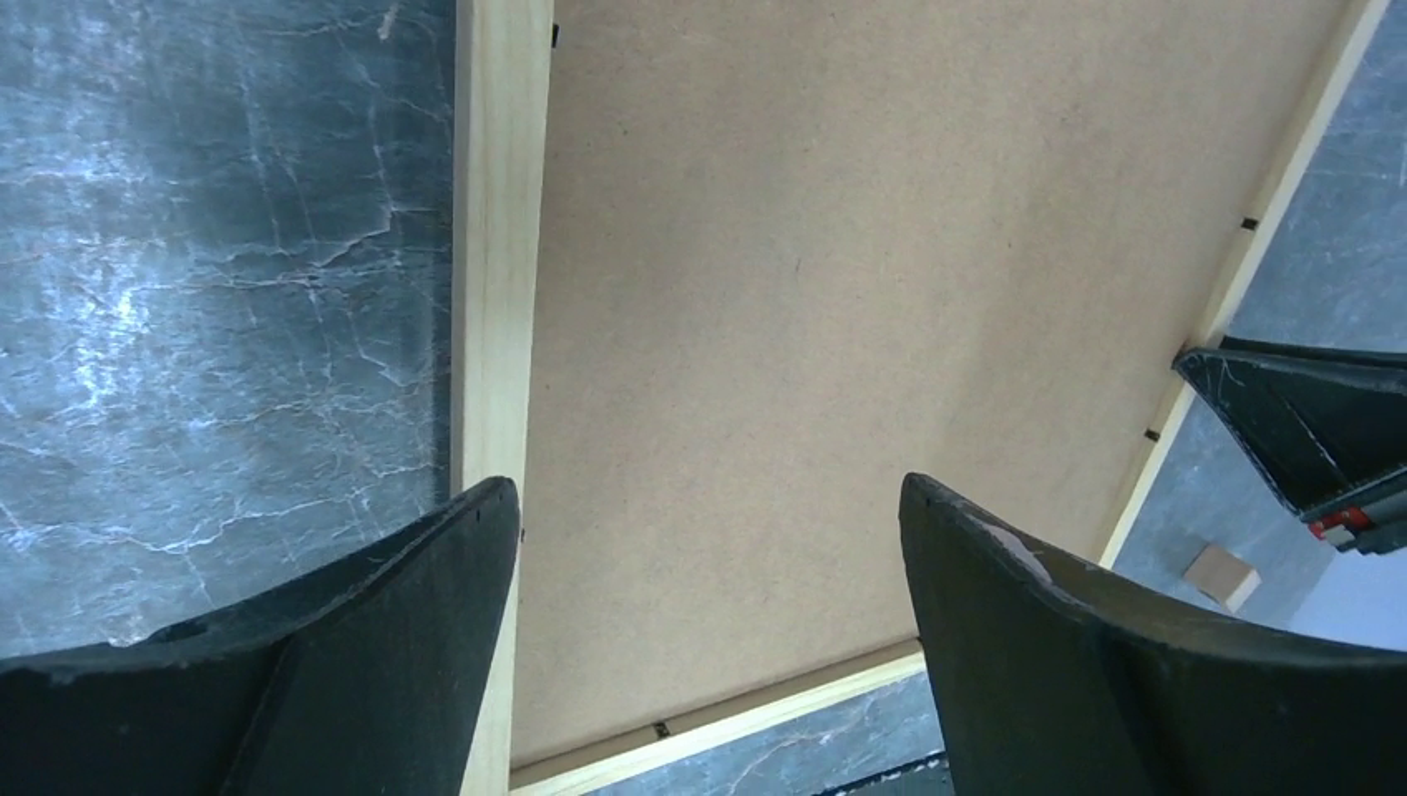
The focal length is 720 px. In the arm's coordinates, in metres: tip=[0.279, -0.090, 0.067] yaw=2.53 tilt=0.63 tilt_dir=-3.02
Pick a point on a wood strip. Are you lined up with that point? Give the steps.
Wood strip: pixel (495, 413)
Where the gripper would land if lowered vertically: (603, 381)
Gap right in the picture ≈ -0.031 m
Gap up in the picture ≈ 0.003 m
Picture right, in the arm's axes = (cos(yaw), sin(yaw)) = (cos(2.53), sin(2.53)) = (-0.819, 0.574)
Picture up, in the arm's axes = (-sin(yaw), cos(yaw)) = (-0.574, -0.819)
Move = gap right * picture right + gap up * picture up = -0.031 * (-0.819, 0.574) + 0.003 * (-0.574, -0.819) = (0.024, -0.020) m
Goal = tip + move = (0.279, -0.090) + (0.024, -0.020) = (0.303, -0.110) m
Length of the move = sqrt(0.024^2 + (-0.020)^2) = 0.031 m
Lined up (within 0.02 m)? 0.031 >= 0.02, so no
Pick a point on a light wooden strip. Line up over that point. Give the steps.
Light wooden strip: pixel (618, 758)
Where the gripper would land if lowered vertically: (603, 381)
Gap right in the picture ≈ -0.007 m, ignoring height (the point only appears right of the landing spot because of the viewpoint)
Gap up in the picture ≈ -0.149 m
Picture right, in the arm's axes = (cos(yaw), sin(yaw)) = (cos(2.53), sin(2.53)) = (-0.819, 0.574)
Picture up, in the arm's axes = (-sin(yaw), cos(yaw)) = (-0.574, -0.819)
Move = gap right * picture right + gap up * picture up = -0.007 * (-0.819, 0.574) + (-0.149) * (-0.574, -0.819) = (0.091, 0.118) m
Goal = tip + move = (0.279, -0.090) + (0.091, 0.118) = (0.370, 0.028) m
Length of the move = sqrt(0.091^2 + 0.118^2) = 0.149 m
Already lined up (within 0.02 m)? 0.149 >= 0.02, so no
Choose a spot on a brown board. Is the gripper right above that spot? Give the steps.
Brown board: pixel (896, 199)
Where the gripper would land if lowered vertically: (603, 381)
Gap right in the picture ≈ 0.094 m
Gap up in the picture ≈ 0.040 m
Picture right, in the arm's axes = (cos(yaw), sin(yaw)) = (cos(2.53), sin(2.53)) = (-0.819, 0.574)
Picture up, in the arm's axes = (-sin(yaw), cos(yaw)) = (-0.574, -0.819)
Move = gap right * picture right + gap up * picture up = 0.094 * (-0.819, 0.574) + 0.040 * (-0.574, -0.819) = (-0.100, 0.021) m
Goal = tip + move = (0.279, -0.090) + (-0.100, 0.021) = (0.179, -0.069) m
Length of the move = sqrt((-0.100)^2 + 0.021^2) = 0.102 m
Lined up (within 0.02 m)? 0.102 >= 0.02, so no
